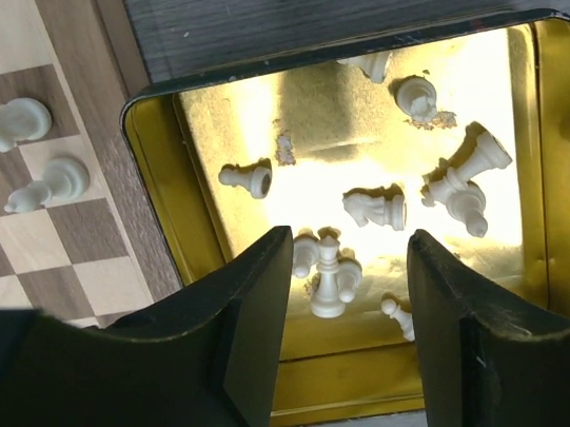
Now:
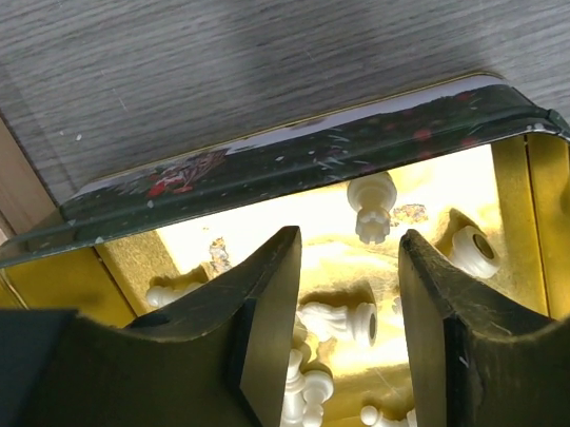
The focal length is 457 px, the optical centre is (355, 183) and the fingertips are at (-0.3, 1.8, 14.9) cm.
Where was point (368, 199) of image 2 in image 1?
[416, 95]
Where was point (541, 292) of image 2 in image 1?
[538, 201]
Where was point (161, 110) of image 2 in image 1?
[258, 17]
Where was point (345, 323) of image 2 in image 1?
[382, 209]
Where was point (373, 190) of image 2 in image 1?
[418, 89]
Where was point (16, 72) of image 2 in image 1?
out of view
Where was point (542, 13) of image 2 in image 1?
out of view
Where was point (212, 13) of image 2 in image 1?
out of view
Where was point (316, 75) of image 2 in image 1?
out of view
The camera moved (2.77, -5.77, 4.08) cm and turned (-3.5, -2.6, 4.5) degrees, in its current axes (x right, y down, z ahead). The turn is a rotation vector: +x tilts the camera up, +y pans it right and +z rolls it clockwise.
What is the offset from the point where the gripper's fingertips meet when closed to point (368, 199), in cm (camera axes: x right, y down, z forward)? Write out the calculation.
Match in image 1: (416, 95)
Lens distortion: small
With the camera's turn undone = (416, 95) rotated by (3.5, 2.6, -4.5) degrees = (430, 60)
Disparity in y = 60 - 199 = -139 px
Pixels from centre = 60 - 183 = -123 px
Depth = (focal length * move down - pixels from centre * move ahead) / disparity = (457 * (-5.77) - (-123) * 4.08) / (-139) = (-2636.89 - (-501.84)) / (-139) = -2135.05 / (-139) = 15.4 cm
Right of the camera = (x - centre x) * depth / focal length = (368 - 355) * 15.4 / 457 = 0.4 cm
Down from the camera = (y - centre y) * depth / focal length = (199 - 183) * 15.4 / 457 = 0.5 cm
Offset = (right, down, depth) - fingertips = (0.4, 0.5, 15.4) - (-0.3, 1.8, 14.9) = (0.7, -1.3, 0.5) cm
Is that point where the fingertips would close? maybe
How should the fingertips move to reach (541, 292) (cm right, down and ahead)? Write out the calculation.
Match in image 1: (538, 201)
Lens distortion: small
With the camera's turn undone = (538, 201) rotated by (3.5, 2.6, -4.5) degrees = (562, 158)
Disparity in y = 158 - 292 = -134 px
Pixels from centre = 158 - 183 = -25 px
Depth = (focal length * move down - pixels from centre * move ahead) / disparity = (457 * (-5.77) - (-25) * 4.08) / (-134) = (-2636.89 - (-102)) / (-134) = -2534.89 / (-134) = 18.9 cm
Right of the camera = (x - centre x) * depth / focal length = (541 - 355) * 18.9 / 457 = 7.7 cm
Down from the camera = (y - centre y) * depth / focal length = (292 - 183) * 18.9 / 457 = 4.5 cm
Offset = (right, down, depth) - fingertips = (7.7, 4.5, 18.9) - (-0.3, 1.8, 14.9) = (8.0, 2.7, 4.0) cm
Is that point where the fingertips would close? no
